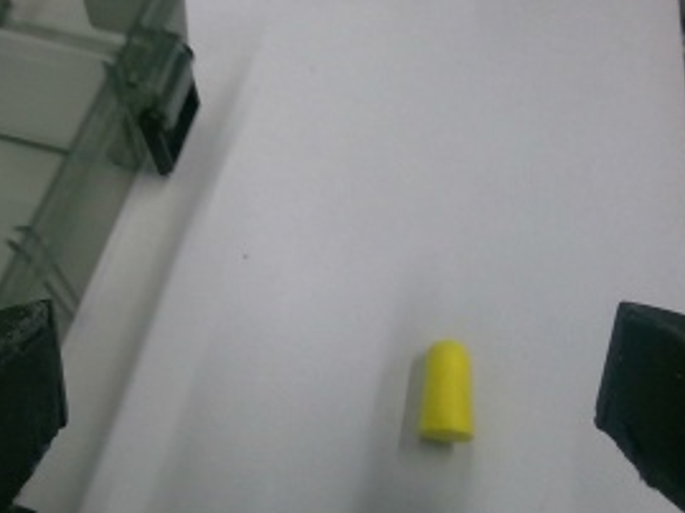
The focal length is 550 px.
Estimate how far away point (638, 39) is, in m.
0.206
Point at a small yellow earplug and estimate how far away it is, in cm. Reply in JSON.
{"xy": [447, 382], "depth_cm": 13.3}
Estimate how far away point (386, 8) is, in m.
0.204
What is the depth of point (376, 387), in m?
0.144
